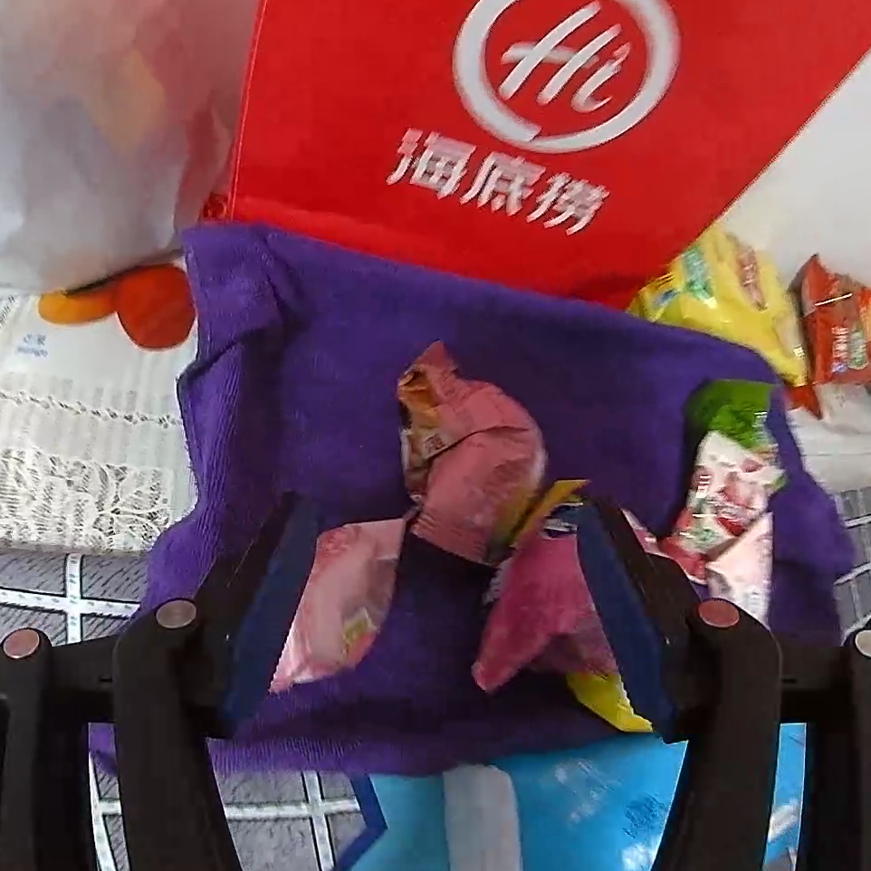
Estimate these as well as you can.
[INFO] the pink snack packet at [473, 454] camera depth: 19.4 centimeters
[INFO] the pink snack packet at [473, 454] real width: 5.6 centimeters
